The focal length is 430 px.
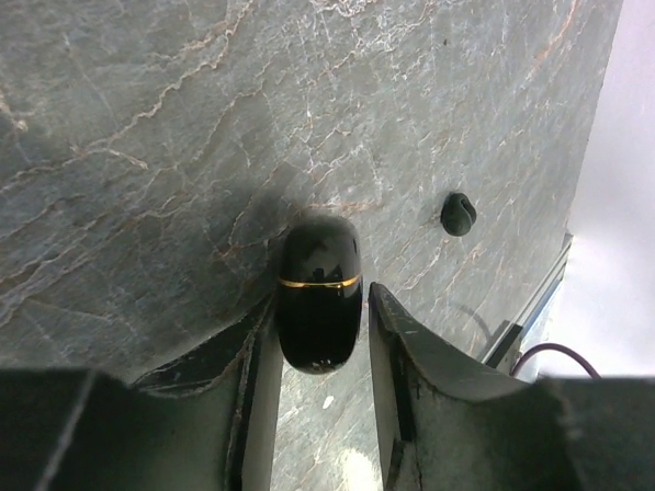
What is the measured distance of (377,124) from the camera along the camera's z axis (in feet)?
0.550

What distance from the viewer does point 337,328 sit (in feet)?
0.436

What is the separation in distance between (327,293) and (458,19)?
0.143m

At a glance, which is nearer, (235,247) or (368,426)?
(235,247)

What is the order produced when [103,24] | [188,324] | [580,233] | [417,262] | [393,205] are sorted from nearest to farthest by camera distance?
[103,24] → [188,324] → [393,205] → [417,262] → [580,233]

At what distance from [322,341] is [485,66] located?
0.178m

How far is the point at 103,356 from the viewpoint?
0.108 metres

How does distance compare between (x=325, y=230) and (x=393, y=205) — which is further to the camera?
(x=393, y=205)

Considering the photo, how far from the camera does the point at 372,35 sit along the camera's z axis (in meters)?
0.149

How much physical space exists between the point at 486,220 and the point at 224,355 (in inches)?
10.04

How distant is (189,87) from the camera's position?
104mm

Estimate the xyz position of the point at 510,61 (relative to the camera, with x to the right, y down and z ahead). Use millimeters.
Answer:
(108, -108, 249)

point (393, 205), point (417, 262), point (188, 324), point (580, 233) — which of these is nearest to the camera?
point (188, 324)

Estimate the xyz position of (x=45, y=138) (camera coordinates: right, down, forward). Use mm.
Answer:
(-56, -21, 84)

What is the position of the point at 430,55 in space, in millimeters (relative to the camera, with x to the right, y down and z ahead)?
(44, -81, 181)

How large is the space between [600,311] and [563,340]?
0.283 feet

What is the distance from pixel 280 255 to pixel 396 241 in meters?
0.079

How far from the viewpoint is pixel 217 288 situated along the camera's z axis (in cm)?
13.1

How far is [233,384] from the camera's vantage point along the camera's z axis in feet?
0.266

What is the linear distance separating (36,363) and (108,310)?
0.059 feet

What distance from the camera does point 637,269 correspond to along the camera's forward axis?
22.26 inches

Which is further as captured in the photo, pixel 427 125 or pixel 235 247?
pixel 427 125

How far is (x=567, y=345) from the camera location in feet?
2.264
